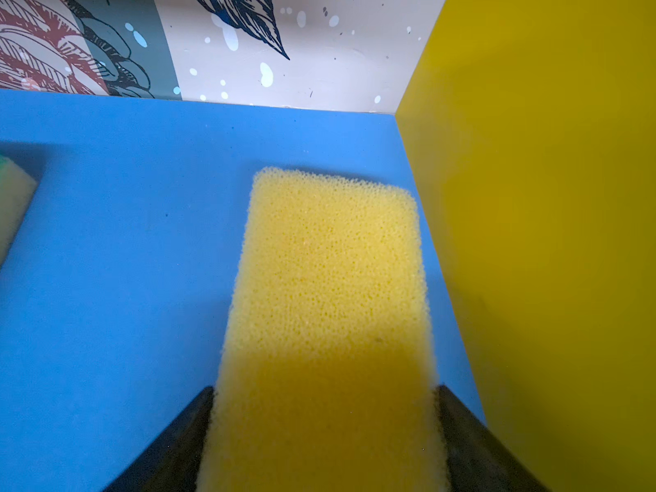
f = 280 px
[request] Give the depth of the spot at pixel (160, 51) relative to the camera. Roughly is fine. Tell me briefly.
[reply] Depth: 32 cm.
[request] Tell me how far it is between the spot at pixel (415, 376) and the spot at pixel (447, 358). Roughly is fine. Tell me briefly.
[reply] Around 4 cm.
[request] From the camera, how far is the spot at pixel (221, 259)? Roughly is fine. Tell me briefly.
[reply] I'd say 12 cm.
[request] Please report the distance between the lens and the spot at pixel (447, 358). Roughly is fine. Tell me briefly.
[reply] It's about 12 cm away.
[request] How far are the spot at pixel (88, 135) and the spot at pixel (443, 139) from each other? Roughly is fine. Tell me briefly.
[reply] About 17 cm, straight-line.
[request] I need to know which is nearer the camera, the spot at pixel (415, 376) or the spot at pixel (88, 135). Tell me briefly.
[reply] the spot at pixel (415, 376)
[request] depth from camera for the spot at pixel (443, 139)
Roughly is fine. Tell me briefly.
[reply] About 13 cm from the camera.
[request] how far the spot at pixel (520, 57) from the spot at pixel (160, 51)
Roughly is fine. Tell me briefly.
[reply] Around 39 cm.
